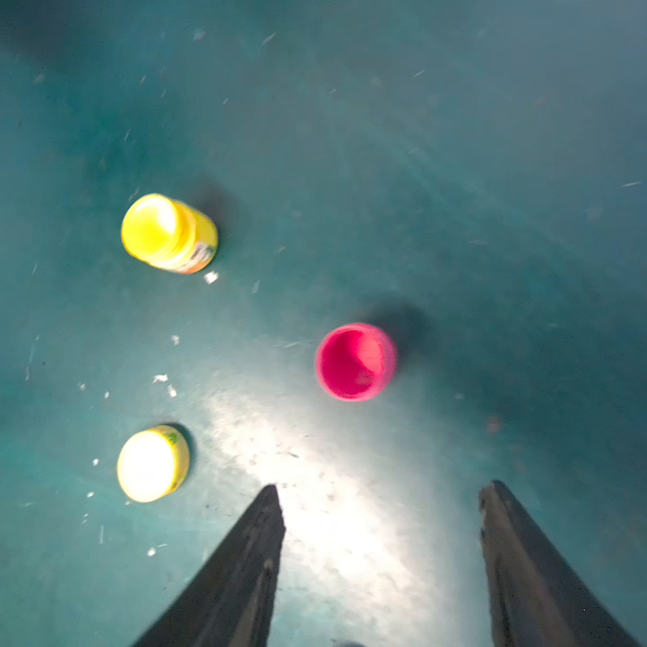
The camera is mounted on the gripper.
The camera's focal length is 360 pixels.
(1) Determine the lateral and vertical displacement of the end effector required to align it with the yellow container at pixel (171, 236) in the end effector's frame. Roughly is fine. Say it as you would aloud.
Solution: Left: ten centimetres; up: three centimetres.
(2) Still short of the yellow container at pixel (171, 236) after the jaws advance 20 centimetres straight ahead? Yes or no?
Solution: No.
